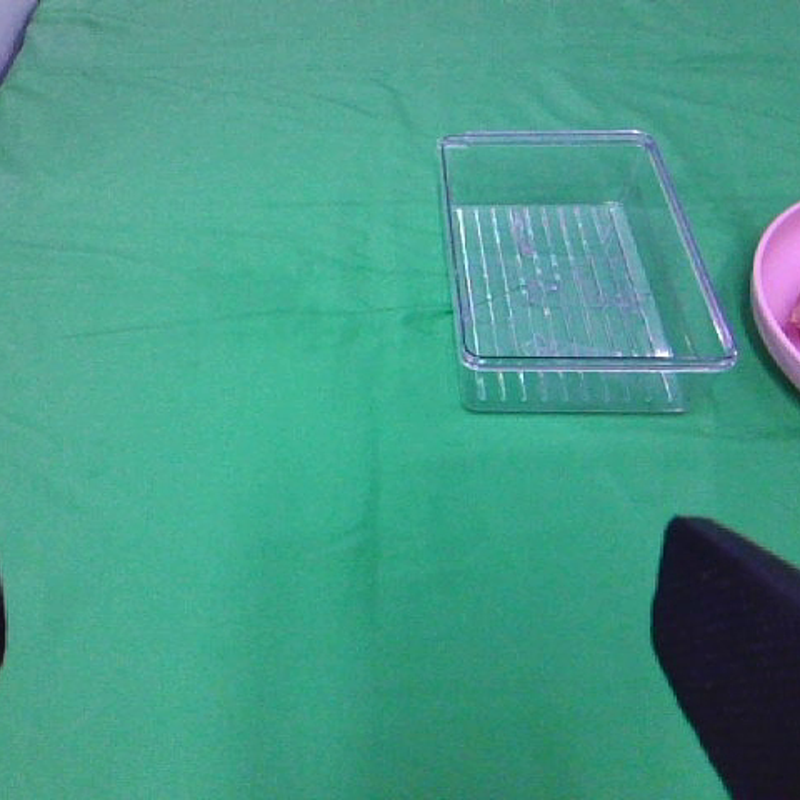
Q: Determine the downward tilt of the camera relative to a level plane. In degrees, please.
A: 53 deg.
